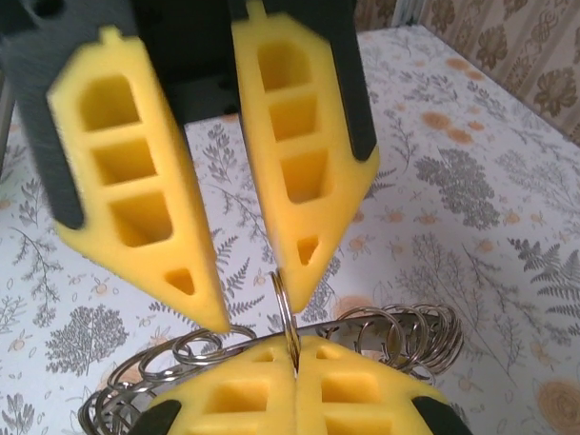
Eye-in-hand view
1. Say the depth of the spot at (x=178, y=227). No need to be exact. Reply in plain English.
Maybe 8 centimetres.
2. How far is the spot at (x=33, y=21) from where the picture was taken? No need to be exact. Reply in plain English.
It's roughly 7 centimetres from the lens.
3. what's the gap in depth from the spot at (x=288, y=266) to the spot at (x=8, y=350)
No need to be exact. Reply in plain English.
Something like 22 centimetres.
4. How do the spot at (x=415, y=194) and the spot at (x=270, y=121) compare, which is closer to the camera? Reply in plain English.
I'd say the spot at (x=270, y=121).
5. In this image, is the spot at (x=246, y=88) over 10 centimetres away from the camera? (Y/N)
N
